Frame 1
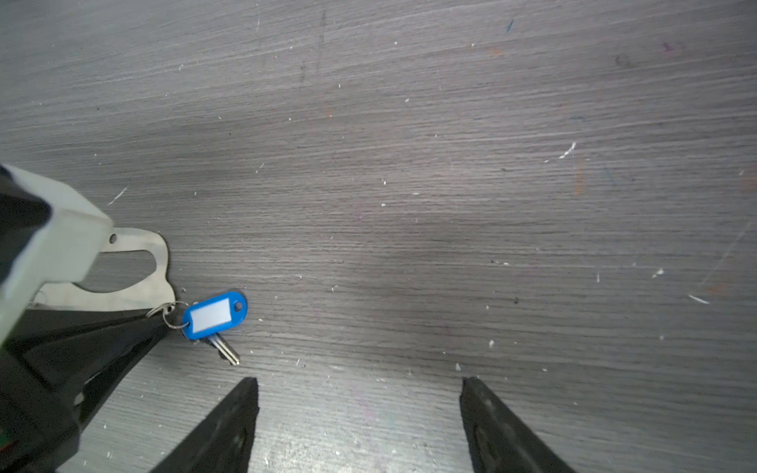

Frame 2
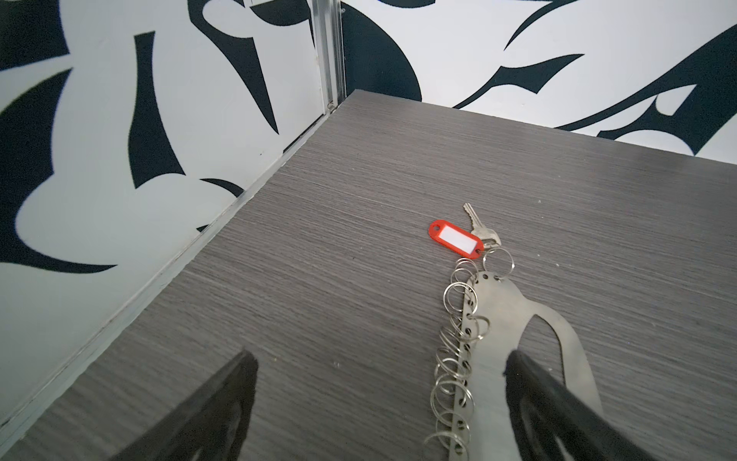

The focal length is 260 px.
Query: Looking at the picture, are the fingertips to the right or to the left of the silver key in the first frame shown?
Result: right
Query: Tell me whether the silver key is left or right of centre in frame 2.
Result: right
